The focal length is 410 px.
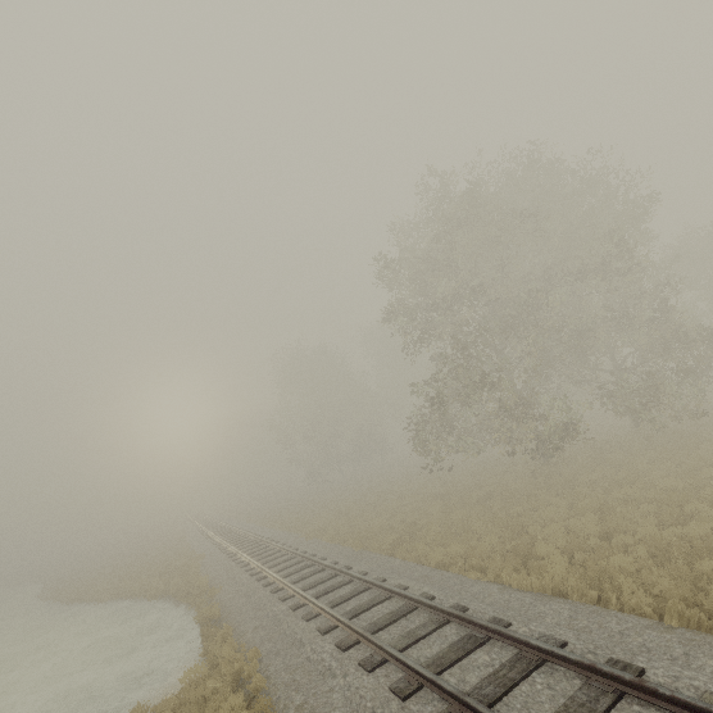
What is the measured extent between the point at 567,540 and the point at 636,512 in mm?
2525

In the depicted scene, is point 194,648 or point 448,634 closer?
point 448,634

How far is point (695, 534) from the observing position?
9426 mm

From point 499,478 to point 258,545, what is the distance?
13706mm

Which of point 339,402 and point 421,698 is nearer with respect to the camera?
point 421,698

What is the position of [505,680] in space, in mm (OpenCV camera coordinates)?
(2236, 4848, 6230)

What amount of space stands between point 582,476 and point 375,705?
13586 mm

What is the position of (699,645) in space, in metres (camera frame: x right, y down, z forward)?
(4.97, 4.19, 6.03)

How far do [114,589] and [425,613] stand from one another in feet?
80.6

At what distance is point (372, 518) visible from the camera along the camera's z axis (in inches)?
904

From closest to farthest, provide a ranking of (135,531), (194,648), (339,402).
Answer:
(194,648) < (339,402) < (135,531)

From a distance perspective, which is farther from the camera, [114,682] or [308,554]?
[308,554]

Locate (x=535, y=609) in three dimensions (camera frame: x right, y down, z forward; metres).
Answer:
(3.58, 5.07, 8.30)

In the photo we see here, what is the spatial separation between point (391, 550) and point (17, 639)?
2329 cm

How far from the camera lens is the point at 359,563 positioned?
1473cm

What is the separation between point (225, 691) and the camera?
369 inches

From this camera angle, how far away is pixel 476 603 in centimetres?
907

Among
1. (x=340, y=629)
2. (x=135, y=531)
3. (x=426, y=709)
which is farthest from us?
(x=135, y=531)

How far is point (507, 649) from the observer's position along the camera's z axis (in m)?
7.06

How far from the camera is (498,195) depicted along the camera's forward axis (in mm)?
22405

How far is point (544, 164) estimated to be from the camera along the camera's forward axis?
2299cm
